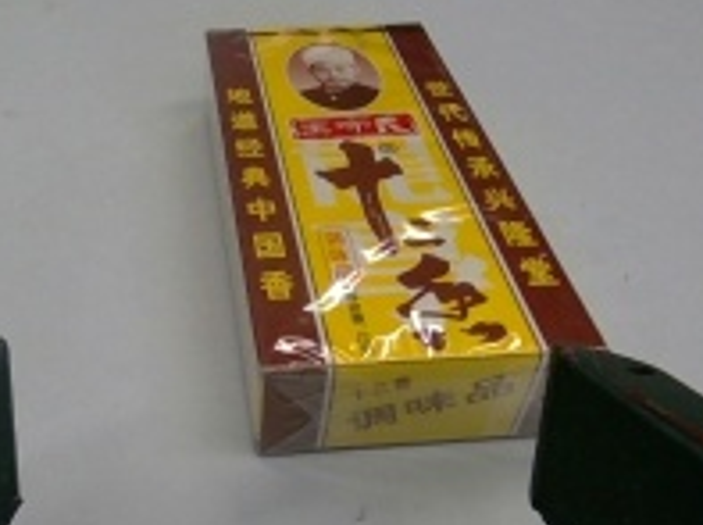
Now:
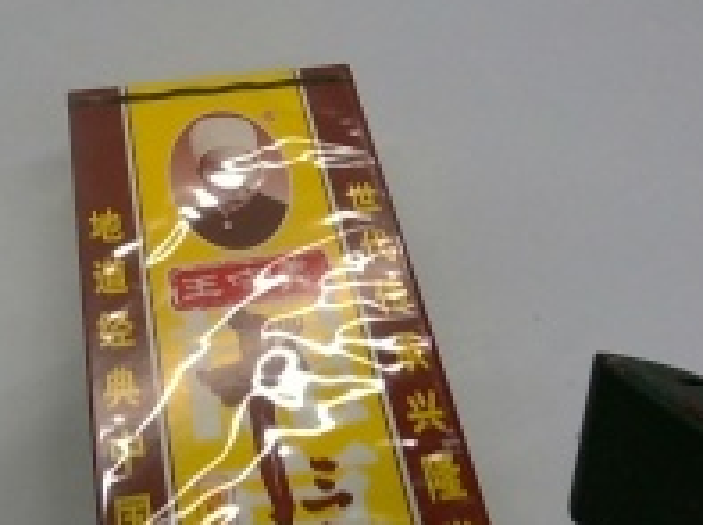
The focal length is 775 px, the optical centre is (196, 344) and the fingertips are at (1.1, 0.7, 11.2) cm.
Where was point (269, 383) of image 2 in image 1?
[372, 179]
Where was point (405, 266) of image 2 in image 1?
[474, 125]
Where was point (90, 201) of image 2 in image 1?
[226, 84]
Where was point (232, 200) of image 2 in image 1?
[336, 86]
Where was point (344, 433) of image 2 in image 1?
[435, 208]
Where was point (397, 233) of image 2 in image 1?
[468, 108]
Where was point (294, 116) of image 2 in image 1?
[381, 47]
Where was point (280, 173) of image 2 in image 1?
[372, 74]
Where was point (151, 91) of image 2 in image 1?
[270, 30]
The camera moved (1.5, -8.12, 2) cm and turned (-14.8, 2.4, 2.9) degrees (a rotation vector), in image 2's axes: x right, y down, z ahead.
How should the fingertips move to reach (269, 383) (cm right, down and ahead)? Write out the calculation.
Same point in image 1: (372, 179)
Lens distortion: small
With the camera's turn undone = (372, 179) rotated by (14.8, -2.4, -2.9) degrees = (339, -54)
Disparity in y = -54 − 383 = -437 px
Pixels from centre = -54 − 344 = -398 px
Depth = (focal length × move down − pixels from centre × move ahead) ÷ disparity = (775 × (-8.12) − (-398) × 2) ÷ (-437) = (-6293 − (-796)) ÷ (-437) = -5497 ÷ (-437) = 12.6 cm
Right of the camera = (x − centre x) × depth ÷ focal length = (269 − 196) × 12.6 ÷ 775 = 1.2 cm
Down from the camera = (y − centre y) × depth ÷ focal length = (383 − 344) × 12.6 ÷ 775 = 0.6 cm
From the fingertips = (right, down, depth) − fingertips = (1.2, 0.6, 12.6) − (1.1, 0.7, 11.2) = (0.1, -0.1, 1.4) cm
Between the fingers? maybe
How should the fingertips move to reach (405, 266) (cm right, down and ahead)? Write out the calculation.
Same point in image 1: (474, 125)
Lens distortion: small
With the camera's turn undone = (474, 125) rotated by (14.8, -2.4, -2.9) degrees = (450, -124)
Disparity in y = -124 − 266 = -390 px
Pixels from centre = -124 − 344 = -468 px
Depth = (focal length × move down − pixels from centre × move ahead) ÷ disparity = (775 × (-8.12) − (-468) × 2) ÷ (-390) = (-6293 − (-936)) ÷ (-390) = -5357 ÷ (-390) = 13.7 cm
Right of the camera = (x − centre x) × depth ÷ focal length = (405 − 196) × 13.7 ÷ 775 = 3.7 cm
Down from the camera = (y − centre y) × depth ÷ focal length = (266 − 344) × 13.7 ÷ 775 = -1.4 cm
From the fingertips = (right, down, depth) − fingertips = (3.7, -1.4, 13.7) − (1.1, 0.7, 11.2) = (2.6, -2.1, 2.5) cm
Between the fingers? no
